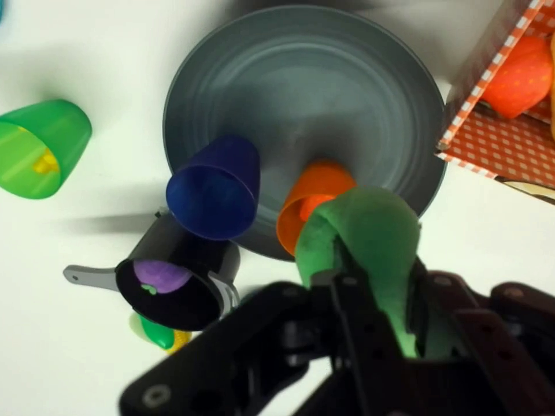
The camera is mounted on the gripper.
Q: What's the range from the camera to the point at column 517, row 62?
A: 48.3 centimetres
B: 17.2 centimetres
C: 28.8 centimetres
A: C
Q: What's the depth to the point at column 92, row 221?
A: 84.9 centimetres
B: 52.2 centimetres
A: B
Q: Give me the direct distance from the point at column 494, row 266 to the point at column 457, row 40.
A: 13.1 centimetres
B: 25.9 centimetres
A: B
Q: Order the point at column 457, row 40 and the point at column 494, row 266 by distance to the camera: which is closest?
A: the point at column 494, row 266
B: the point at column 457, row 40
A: B
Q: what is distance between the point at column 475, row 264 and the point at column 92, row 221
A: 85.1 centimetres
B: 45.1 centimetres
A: B
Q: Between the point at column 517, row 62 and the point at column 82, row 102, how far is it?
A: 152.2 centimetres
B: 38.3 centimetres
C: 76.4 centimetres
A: B
